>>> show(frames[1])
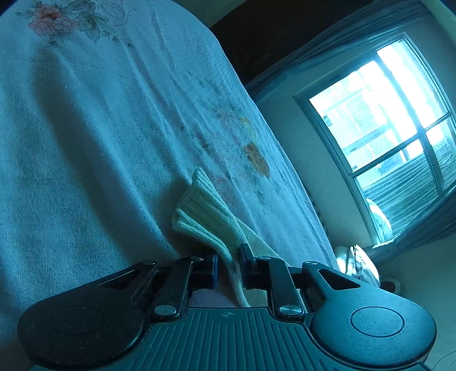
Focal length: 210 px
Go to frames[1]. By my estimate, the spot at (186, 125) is 0.7 ft from the camera.
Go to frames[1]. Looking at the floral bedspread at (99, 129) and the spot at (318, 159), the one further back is the spot at (318, 159).
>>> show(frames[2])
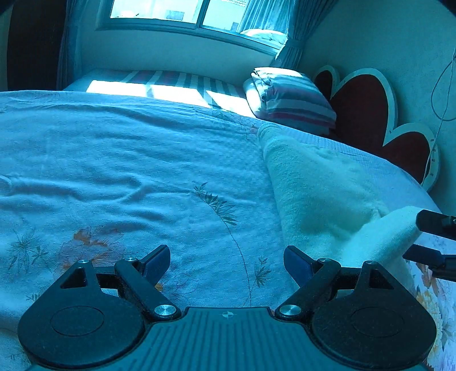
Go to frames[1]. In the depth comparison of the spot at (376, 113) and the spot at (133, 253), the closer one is the spot at (133, 253).
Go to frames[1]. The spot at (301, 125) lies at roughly 5.5 ft from the camera.
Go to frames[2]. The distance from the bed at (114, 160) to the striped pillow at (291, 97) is 3.8 ft.
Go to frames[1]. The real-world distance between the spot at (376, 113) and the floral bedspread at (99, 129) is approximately 6.9 ft.
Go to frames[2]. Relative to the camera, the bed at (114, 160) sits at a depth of 0.7 ft.
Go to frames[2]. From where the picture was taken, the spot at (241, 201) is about 0.8 ft away.
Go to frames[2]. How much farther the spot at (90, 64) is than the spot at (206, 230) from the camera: 3.5 ft.
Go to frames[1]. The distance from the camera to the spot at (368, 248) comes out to 5.4 ft.
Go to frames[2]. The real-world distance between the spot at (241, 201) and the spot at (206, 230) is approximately 0.2 ft.
